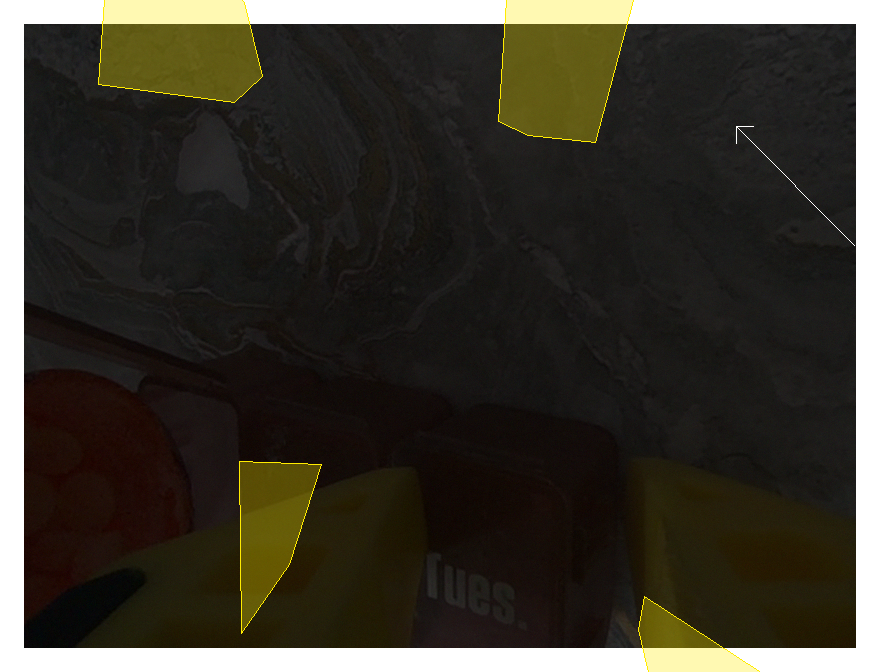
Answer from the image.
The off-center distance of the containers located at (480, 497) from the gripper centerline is 0.6 centimetres left.
